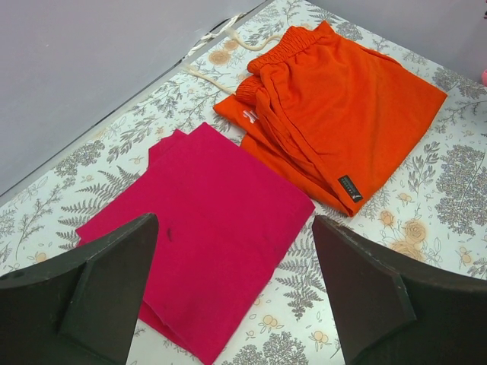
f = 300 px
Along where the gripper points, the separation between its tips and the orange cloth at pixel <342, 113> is 0.283 metres.
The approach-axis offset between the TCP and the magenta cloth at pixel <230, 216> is 0.136 metres.
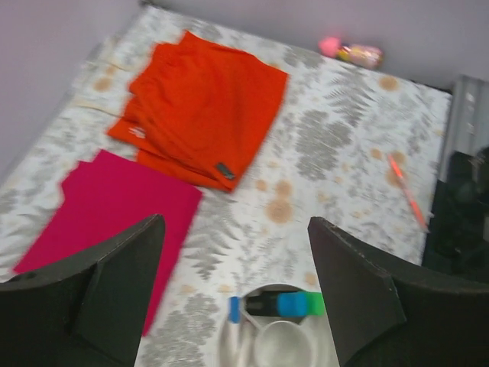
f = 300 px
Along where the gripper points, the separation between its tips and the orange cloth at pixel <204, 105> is 0.382 metres.
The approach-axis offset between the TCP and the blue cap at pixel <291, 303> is 0.035 metres.
